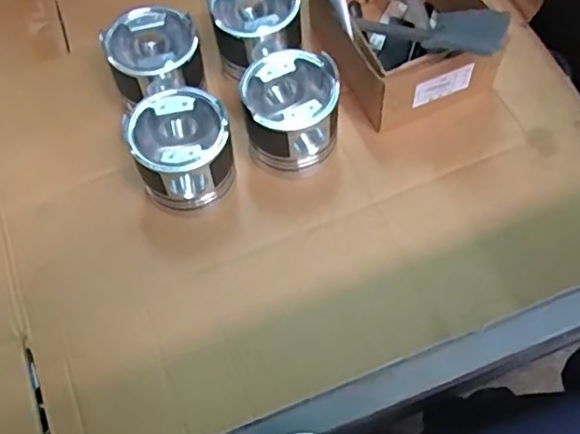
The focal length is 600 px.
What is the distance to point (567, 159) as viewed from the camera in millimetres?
655

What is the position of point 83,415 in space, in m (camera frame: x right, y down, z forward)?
(-0.196, 0.189, 0.570)

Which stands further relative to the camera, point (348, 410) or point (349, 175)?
point (349, 175)

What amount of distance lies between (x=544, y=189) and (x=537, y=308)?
323mm

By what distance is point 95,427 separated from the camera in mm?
565

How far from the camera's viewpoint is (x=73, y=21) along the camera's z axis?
0.795 metres

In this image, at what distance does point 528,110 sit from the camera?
0.687m

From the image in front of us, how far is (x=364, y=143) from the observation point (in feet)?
2.229

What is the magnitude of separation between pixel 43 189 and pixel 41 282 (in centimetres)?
10.6

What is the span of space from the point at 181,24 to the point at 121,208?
207 mm

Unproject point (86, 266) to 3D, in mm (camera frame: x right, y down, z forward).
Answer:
(-212, 52, 628)

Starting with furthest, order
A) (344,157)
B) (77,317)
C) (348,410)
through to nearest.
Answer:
(344,157), (77,317), (348,410)

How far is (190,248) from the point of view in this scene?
639 mm

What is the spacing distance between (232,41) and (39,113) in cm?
24.1

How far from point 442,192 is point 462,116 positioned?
0.100 metres

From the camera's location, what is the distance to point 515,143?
67.1 centimetres

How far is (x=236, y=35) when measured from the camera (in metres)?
0.648

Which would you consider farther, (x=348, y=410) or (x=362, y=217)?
(x=362, y=217)

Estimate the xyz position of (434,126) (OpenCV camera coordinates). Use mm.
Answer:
(165, -103, 686)

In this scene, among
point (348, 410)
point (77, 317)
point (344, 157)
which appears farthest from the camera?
point (344, 157)

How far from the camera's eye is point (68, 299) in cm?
61.5

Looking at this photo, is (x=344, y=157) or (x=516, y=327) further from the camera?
(x=344, y=157)

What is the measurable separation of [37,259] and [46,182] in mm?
88
